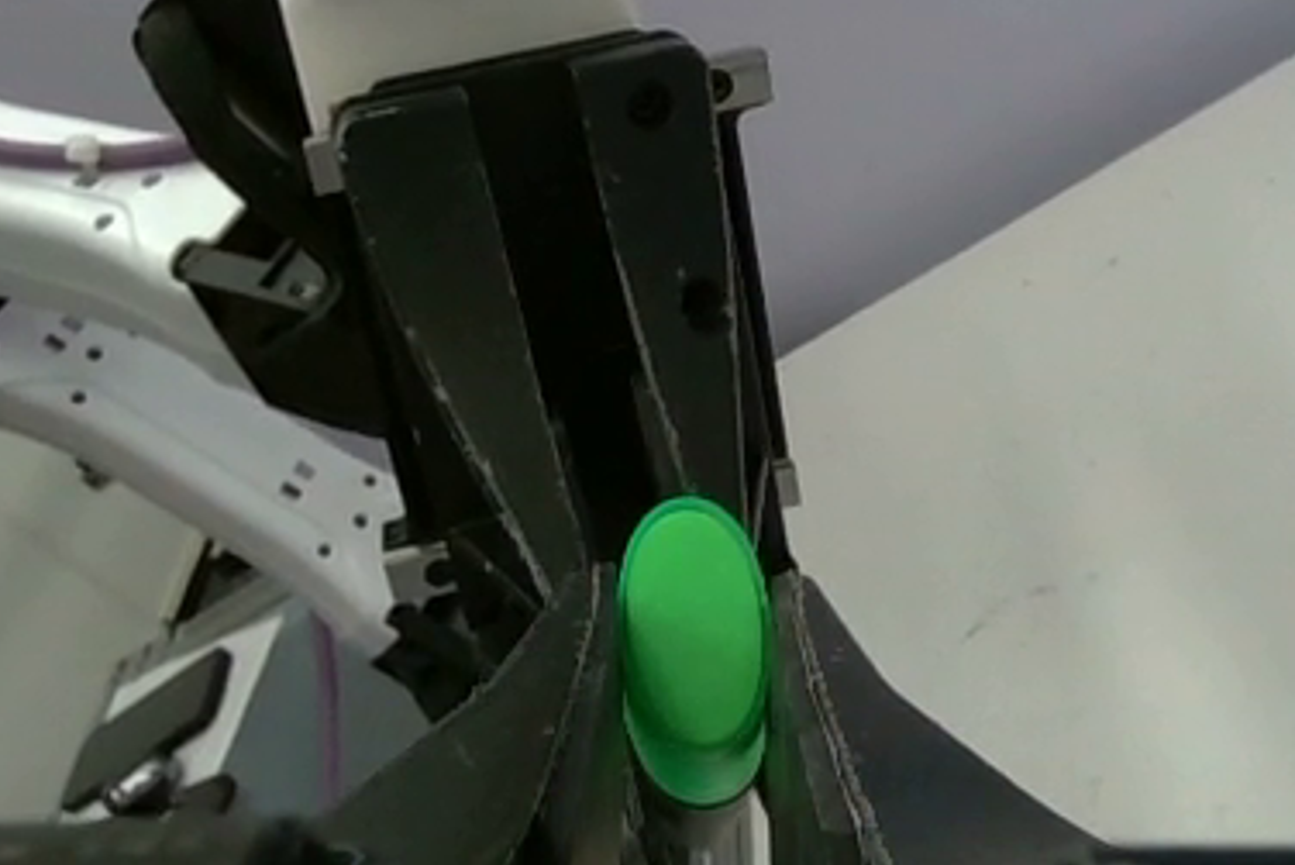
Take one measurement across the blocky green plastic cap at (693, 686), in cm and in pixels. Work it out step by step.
True span ≈ 3.0 cm
Opposite edges: (693, 497), (693, 804)
Span in pixels = 804 - 497 = 307 px
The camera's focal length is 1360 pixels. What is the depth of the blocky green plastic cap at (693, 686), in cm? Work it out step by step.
Distance = focal length × true span / span in pixels = 1360 × 3.0 / 307 = 13.3 cm
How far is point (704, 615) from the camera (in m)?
0.130
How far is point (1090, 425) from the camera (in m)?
0.603
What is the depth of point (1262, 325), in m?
0.579
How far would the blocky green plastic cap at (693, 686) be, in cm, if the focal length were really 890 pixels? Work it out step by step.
Distance = focal length × true span / span in pixels = 890 × 3.0 / 307 = 8.7 cm
